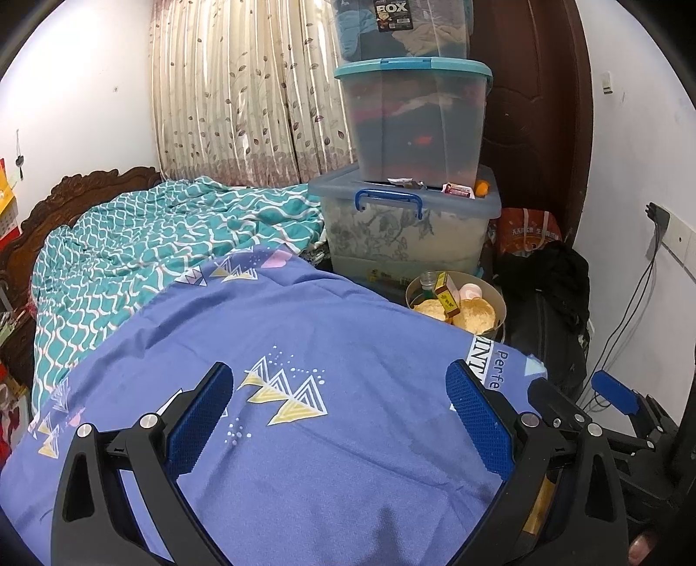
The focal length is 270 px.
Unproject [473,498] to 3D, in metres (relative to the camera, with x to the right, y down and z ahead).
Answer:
(0.140, 0.217, 0.194)

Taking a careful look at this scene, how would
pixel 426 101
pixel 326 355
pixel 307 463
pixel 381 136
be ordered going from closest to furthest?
pixel 307 463 < pixel 326 355 < pixel 426 101 < pixel 381 136

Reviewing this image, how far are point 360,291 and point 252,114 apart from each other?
1.354m

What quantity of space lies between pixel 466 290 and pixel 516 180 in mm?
986

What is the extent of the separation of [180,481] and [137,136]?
2.554 metres

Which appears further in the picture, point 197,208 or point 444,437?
point 197,208

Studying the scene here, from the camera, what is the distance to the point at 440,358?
1.207 feet

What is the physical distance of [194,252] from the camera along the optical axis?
29.89 inches

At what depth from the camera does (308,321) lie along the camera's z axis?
18.32 inches

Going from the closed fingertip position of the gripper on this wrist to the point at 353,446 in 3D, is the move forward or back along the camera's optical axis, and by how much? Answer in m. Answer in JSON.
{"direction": "forward", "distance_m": 0.140}

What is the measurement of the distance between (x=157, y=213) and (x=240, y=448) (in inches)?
69.24

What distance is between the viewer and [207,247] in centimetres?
76.6

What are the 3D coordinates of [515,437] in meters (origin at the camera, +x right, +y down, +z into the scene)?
(0.053, 0.044, 0.060)

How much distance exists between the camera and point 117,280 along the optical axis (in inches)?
29.59

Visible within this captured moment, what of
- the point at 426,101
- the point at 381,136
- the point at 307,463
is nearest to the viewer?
the point at 307,463

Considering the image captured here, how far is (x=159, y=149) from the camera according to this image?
168.3 centimetres

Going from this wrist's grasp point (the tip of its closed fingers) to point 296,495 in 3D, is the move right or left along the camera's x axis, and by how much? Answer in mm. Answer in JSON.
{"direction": "left", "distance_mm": 48}

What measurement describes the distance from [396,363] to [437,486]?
0.614 feet

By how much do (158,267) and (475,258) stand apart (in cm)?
89.3

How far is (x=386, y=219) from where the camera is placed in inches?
23.14

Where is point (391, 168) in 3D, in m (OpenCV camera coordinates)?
(0.120, -0.299, 0.587)

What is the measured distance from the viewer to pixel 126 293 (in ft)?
2.145

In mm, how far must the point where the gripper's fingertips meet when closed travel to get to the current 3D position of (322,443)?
205

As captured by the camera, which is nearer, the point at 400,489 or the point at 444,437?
the point at 400,489

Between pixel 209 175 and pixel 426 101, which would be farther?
pixel 209 175

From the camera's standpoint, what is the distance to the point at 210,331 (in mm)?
467

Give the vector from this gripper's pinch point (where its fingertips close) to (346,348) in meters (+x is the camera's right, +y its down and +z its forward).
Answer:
(0.007, 0.050, 0.272)
